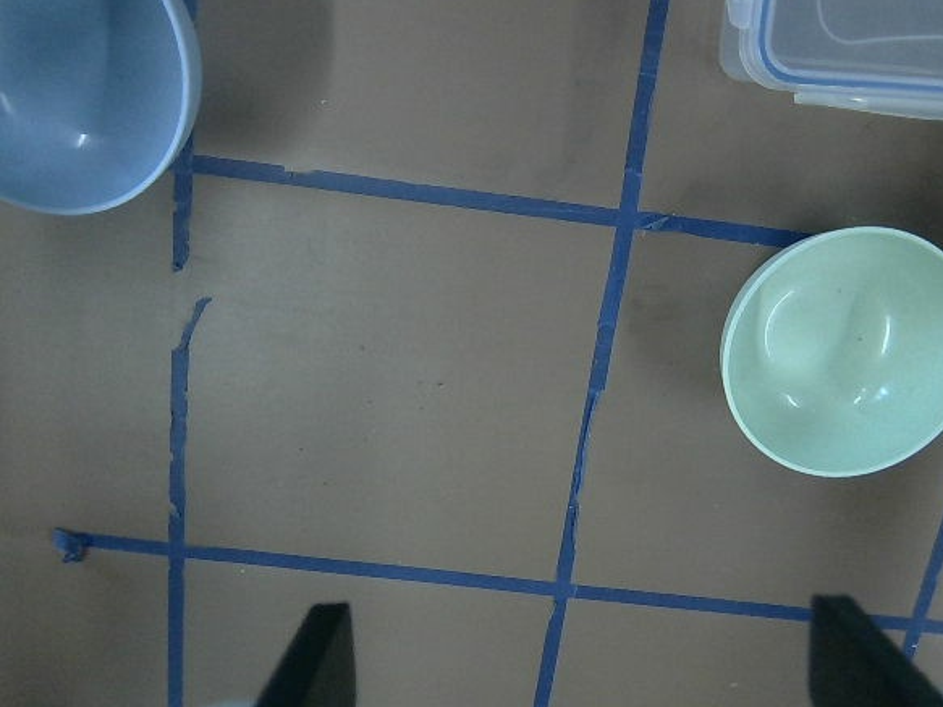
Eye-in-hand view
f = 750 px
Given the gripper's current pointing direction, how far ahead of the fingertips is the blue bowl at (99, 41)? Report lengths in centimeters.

around 25.1 cm

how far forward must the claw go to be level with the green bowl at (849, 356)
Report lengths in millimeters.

around 286 mm

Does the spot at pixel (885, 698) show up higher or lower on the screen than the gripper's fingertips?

lower

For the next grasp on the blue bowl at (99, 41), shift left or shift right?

left

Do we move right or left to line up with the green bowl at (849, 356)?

right

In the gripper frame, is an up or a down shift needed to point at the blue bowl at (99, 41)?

up

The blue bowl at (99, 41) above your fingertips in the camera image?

yes

